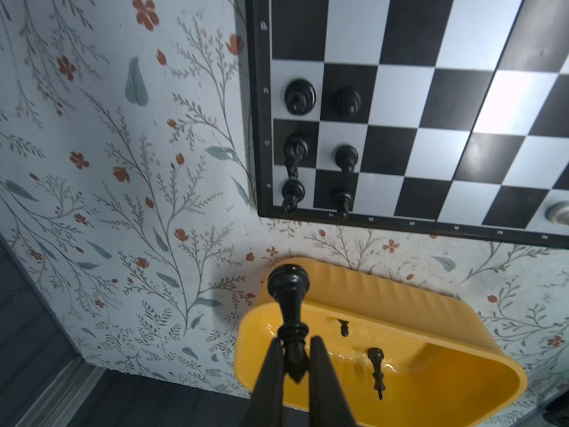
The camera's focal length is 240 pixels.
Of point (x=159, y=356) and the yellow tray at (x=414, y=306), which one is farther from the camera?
Point (x=159, y=356).
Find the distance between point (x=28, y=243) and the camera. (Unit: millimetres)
303mm.
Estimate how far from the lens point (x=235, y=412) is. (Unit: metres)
0.458m.
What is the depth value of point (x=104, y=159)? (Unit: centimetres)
22.4cm.
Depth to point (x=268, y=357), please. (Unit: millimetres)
82mm.
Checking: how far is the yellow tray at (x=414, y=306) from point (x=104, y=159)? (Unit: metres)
0.302m.
